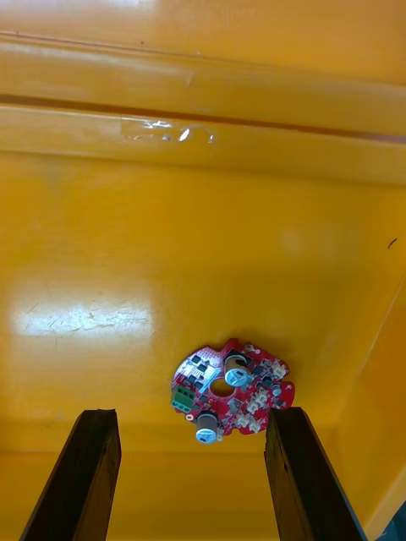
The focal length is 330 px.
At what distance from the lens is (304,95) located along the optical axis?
10.6 centimetres

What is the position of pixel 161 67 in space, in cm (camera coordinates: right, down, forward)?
(-1.0, -6.0, 10.1)

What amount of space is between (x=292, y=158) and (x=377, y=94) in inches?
1.28

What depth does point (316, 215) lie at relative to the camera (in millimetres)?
195

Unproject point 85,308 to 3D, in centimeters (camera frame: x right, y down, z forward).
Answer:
(-7.2, 3.1, 21.9)

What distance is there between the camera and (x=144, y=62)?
0.10 metres

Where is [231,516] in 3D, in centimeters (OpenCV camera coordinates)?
(2.9, 20.6, 26.6)

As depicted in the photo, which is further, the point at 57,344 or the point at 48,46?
the point at 57,344

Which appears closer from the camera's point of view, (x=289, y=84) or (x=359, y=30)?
(x=289, y=84)

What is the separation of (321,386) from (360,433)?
1.84 inches

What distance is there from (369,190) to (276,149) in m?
0.10

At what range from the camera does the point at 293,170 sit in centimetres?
11.8

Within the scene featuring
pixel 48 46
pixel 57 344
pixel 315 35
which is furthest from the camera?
pixel 57 344

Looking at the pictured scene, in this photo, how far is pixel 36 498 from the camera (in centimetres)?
26.7

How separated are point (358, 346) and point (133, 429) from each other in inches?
7.64

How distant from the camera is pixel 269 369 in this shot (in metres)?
0.24

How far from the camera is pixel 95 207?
0.612 ft

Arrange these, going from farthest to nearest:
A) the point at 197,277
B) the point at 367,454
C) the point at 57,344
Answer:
the point at 367,454 > the point at 57,344 > the point at 197,277

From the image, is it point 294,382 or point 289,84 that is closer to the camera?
point 289,84

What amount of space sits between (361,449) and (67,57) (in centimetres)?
31.4

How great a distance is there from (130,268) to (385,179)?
0.469 feet

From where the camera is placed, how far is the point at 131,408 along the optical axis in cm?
26.7

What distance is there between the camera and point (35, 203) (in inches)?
7.24
